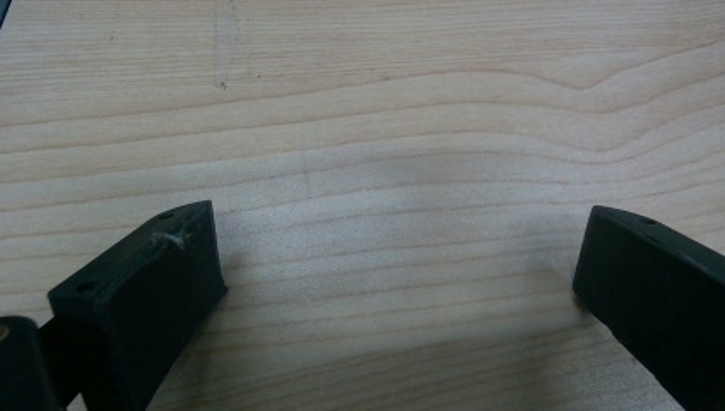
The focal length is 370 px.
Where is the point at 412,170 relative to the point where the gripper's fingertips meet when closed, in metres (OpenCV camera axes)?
(0.006, -0.018, 0.001)

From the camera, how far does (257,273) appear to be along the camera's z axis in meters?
0.101

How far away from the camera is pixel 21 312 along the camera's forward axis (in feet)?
0.318

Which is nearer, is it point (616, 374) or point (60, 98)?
point (616, 374)

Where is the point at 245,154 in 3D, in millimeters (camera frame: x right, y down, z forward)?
(-37, -16, 116)

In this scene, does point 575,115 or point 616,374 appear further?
point 575,115

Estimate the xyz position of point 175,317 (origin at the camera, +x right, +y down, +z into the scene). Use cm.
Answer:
(-3.4, 2.0, 6.6)

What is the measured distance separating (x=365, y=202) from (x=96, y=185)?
82mm

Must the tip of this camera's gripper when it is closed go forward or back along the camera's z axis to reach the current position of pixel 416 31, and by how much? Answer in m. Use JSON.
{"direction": "forward", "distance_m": 0.025}

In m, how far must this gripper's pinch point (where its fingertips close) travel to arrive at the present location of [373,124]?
0.035

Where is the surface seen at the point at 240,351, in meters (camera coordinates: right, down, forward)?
(-0.031, 0.037, 0.093)

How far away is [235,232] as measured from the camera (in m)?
0.106

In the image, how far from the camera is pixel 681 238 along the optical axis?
64 mm

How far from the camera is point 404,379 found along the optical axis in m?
0.090

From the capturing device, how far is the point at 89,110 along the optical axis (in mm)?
123

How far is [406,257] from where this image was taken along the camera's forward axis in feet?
0.337

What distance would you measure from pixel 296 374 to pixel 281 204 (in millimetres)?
46

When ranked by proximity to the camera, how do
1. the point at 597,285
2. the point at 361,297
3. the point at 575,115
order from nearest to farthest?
the point at 597,285
the point at 361,297
the point at 575,115

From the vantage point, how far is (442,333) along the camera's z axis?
0.309 feet

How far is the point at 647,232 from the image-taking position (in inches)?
2.58

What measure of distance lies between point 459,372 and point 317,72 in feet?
0.340

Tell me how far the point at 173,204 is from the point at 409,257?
0.233 ft

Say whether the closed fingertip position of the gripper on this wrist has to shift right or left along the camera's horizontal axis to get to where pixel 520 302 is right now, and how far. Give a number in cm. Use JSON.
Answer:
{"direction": "right", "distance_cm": 3.2}

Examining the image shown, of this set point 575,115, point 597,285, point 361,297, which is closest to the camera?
point 597,285

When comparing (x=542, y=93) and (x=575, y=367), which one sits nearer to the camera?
(x=575, y=367)

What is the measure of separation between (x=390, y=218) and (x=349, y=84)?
5.1 cm

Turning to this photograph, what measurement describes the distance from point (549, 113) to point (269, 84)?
0.095 m
